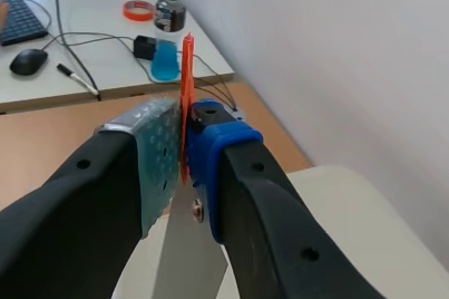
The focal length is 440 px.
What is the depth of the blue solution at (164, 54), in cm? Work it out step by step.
Physical span ≈ 9.2 cm
Edge pixels: (164, 40), (164, 79)
Span in the image = 79 − 40 = 39 px
Depth = focal length × physical span / span in the image = 440 × 9.2 / 39 = 103.8 cm
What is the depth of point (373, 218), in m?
0.535
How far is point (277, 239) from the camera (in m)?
0.068
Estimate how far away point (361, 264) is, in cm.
48.0
